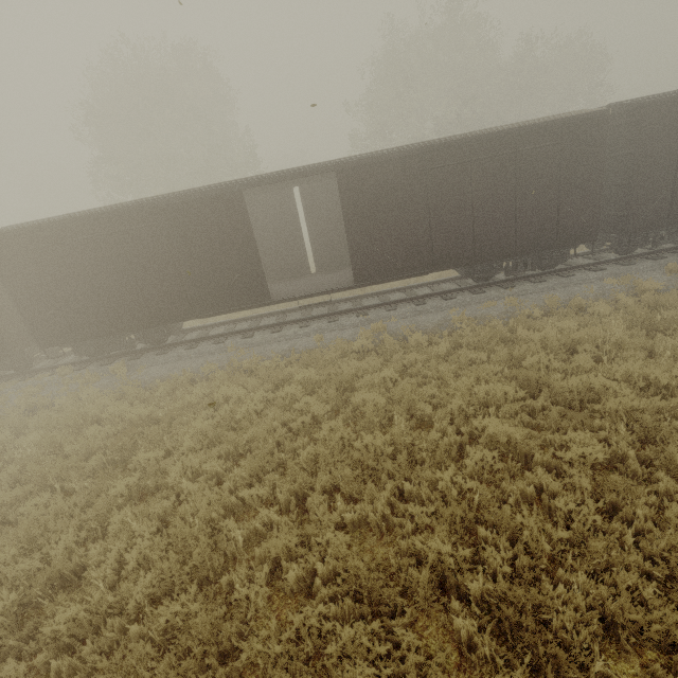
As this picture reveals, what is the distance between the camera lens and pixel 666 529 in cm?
398

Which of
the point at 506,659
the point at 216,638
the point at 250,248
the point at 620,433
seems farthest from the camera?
the point at 250,248

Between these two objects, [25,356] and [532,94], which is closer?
[25,356]

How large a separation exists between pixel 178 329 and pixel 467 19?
31.7 metres

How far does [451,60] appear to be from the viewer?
25.9 m

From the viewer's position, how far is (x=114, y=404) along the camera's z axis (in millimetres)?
8836

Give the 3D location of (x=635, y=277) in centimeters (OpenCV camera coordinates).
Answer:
(935, -196, 1070)

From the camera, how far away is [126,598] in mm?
4316

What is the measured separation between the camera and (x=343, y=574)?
151 inches

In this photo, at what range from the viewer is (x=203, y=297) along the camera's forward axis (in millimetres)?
10898

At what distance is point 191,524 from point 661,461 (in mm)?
7066

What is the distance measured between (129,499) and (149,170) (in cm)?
2936

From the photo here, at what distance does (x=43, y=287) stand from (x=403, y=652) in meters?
13.1

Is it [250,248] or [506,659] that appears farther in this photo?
[250,248]

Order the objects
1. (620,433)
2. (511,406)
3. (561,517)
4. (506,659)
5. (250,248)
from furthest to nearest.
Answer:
1. (250,248)
2. (511,406)
3. (620,433)
4. (561,517)
5. (506,659)

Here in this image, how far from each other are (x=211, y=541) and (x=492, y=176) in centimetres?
1125

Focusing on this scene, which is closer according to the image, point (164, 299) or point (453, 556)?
point (453, 556)

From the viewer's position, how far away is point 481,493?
483 centimetres

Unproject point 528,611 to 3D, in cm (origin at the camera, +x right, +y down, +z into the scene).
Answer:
(182, 262, 326)

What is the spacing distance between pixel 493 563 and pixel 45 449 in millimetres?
9495

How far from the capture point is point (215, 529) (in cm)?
549

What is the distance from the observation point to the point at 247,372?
34.1ft
